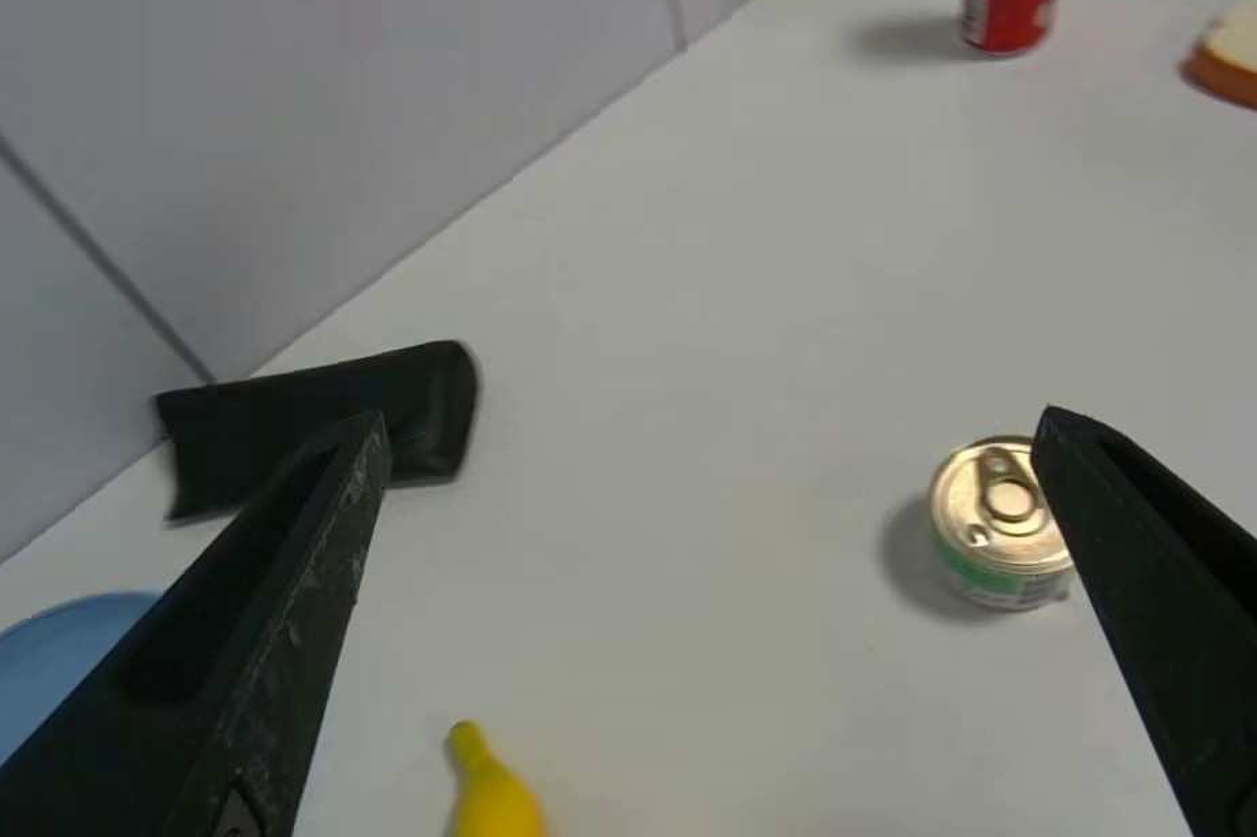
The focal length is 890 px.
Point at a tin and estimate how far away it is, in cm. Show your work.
Pixel: (1000, 540)
Edge pixels: (965, 446), (1021, 610)
Span in the image = √((1021 − 965)² + (610 − 446)²) = 173 px
Actual span ≈ 6.9 cm
Distance = focal length × actual span ÷ span in the image = 890 × 6.9 ÷ 173 = 35.5 cm
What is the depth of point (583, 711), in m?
0.37
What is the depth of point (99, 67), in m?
0.41
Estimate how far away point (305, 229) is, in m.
0.52
